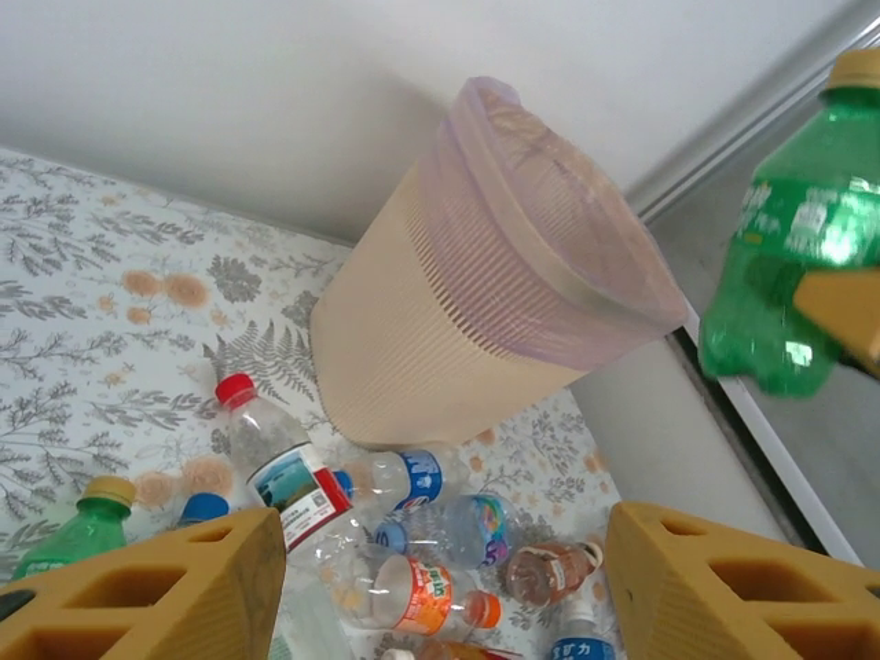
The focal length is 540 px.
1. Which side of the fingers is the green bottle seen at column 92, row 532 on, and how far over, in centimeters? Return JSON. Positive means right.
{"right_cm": -21.1}
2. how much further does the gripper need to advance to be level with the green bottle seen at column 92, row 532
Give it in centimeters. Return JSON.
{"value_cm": 17.0}
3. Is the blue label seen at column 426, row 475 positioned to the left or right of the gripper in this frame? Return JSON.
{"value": "left"}
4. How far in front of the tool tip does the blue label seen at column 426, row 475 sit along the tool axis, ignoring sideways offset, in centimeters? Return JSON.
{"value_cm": 33.9}
